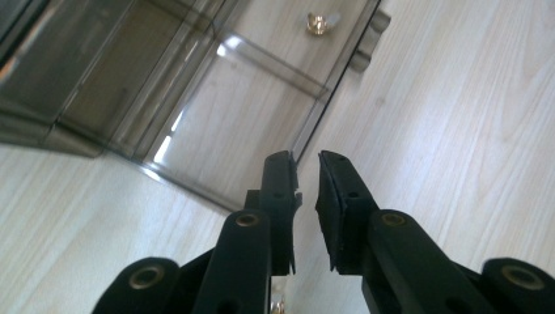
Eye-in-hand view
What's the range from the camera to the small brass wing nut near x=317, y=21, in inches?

6.2 inches

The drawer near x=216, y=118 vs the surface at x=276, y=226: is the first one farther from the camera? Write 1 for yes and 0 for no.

1

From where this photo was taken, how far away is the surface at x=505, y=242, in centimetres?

16.7 centimetres

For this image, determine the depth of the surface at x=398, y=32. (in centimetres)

16.7 centimetres

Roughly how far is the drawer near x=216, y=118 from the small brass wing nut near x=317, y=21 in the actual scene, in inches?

3.1 inches

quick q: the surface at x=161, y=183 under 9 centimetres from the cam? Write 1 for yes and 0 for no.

0

